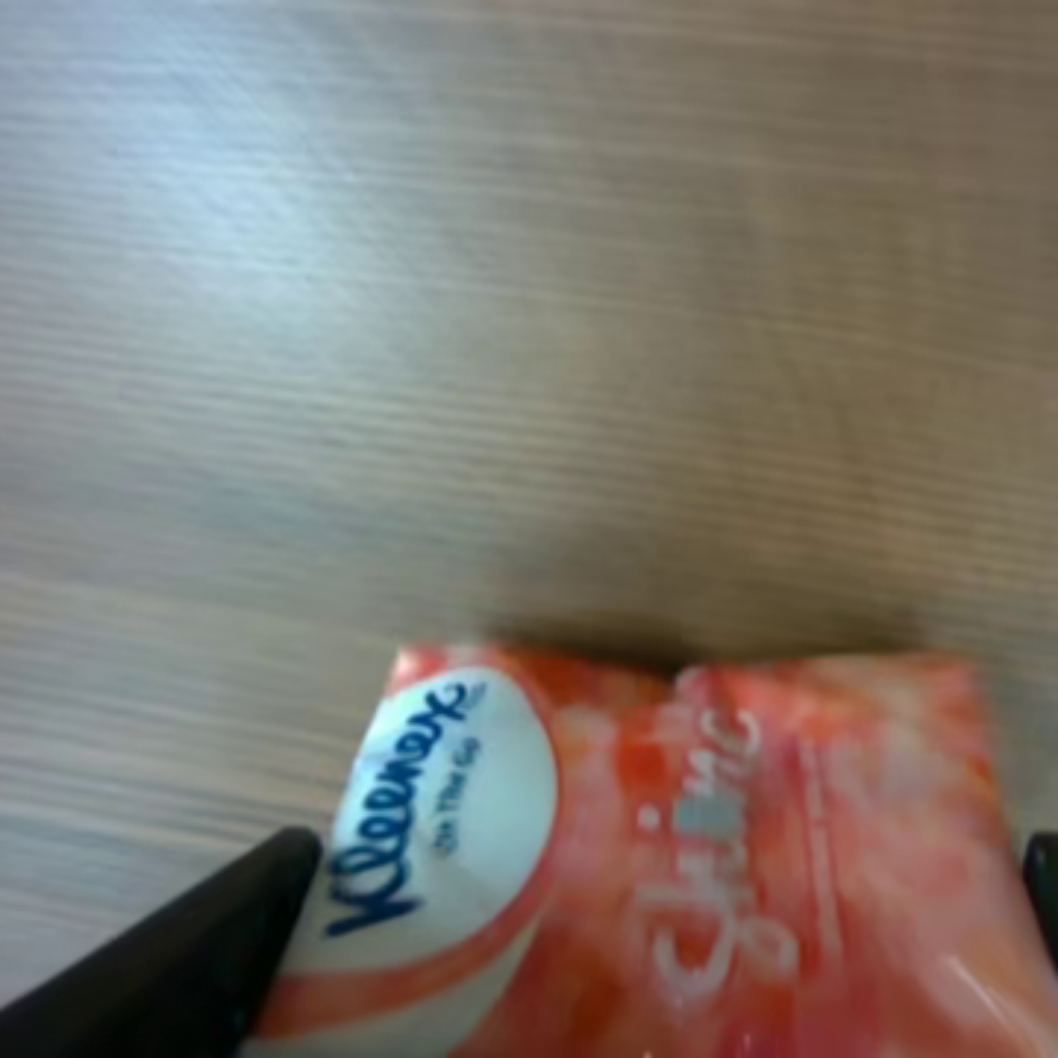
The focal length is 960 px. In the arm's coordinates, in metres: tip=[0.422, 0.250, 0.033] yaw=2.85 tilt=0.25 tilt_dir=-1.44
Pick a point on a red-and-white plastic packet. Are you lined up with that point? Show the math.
Red-and-white plastic packet: pixel (659, 868)
Where the gripper would land: (671, 875)
Gap right in the image: about 0.000 m
Gap up in the image: about 0.006 m
Image right, in the arm's axes = (cos(yaw), sin(yaw)) = (cos(2.85), sin(2.85)) = (-0.958, 0.287)
Image up, in the arm's axes = (-sin(yaw), cos(yaw)) = (-0.287, -0.958)
Move = gap right * image right + gap up * image up = 0.000 * (-0.958, 0.287) + 0.006 * (-0.287, -0.958) = (-0.002, -0.006) m
Target = tip + move = (0.422, 0.250) + (-0.002, -0.006) = (0.420, 0.244) m
Distance to move = sqrt((-0.002)^2 + (-0.006)^2) = 0.006 m
Lined up (within 0.02 m)? 0.006 < 0.02, so yes
